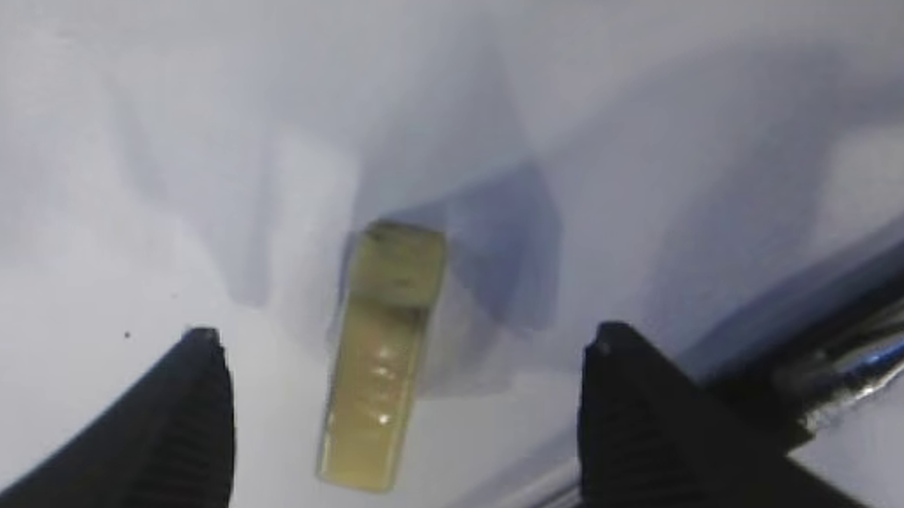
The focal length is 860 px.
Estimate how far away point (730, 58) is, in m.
0.114
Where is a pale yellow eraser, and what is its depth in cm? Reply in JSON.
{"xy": [382, 380], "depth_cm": 11.6}
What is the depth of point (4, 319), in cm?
15.2
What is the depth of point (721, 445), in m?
0.085
